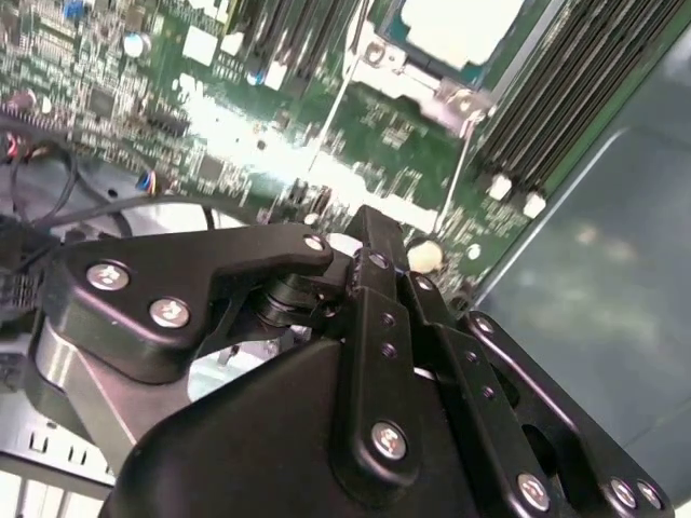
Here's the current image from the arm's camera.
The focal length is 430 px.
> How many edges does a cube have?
A cube has twelve edges.
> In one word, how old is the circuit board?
Unknown
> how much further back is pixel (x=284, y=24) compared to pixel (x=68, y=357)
114 millimetres
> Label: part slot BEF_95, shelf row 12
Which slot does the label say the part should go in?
The label says the part should go in slot BEF_95.
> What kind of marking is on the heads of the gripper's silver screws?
Cross-shaped recesses
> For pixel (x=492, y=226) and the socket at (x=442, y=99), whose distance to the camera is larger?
pixel (x=492, y=226)
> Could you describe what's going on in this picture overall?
A black mechanical gripper with several silver screws reaches over a green circuit board packed with small components. Long dark slots and thin metal levers can be seen on the board, with some cables at the left and a smooth grey surface at the right.
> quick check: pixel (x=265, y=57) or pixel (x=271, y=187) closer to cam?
pixel (x=265, y=57)
